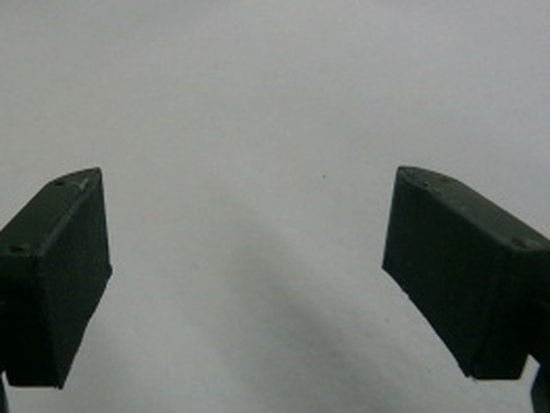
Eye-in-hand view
Tell me the distance from the viewpoint to the spot at 30,220.
A: 7.5 centimetres B: 12.3 centimetres
Answer: A
Tell me the distance from the viewpoint to the spot at 140,366.
A: 9.7 centimetres B: 6.7 centimetres C: 20.6 centimetres D: 14.2 centimetres
Answer: D
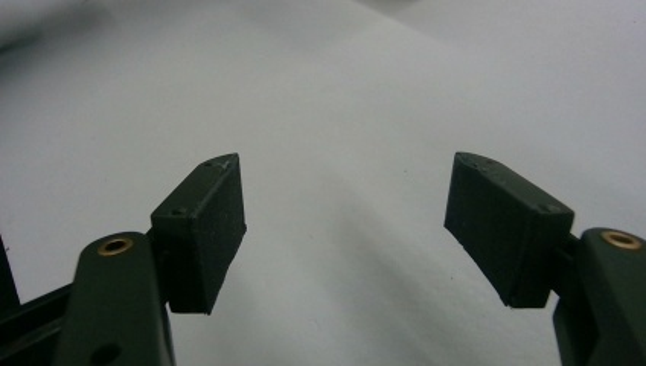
Tell me the distance from the viewpoint to the spot at 267,209.
A: 24.9 centimetres B: 17.4 centimetres C: 35.6 centimetres
Answer: B
Tell me the distance from the viewpoint to the spot at 148,243.
A: 7.1 centimetres B: 11.6 centimetres
Answer: A
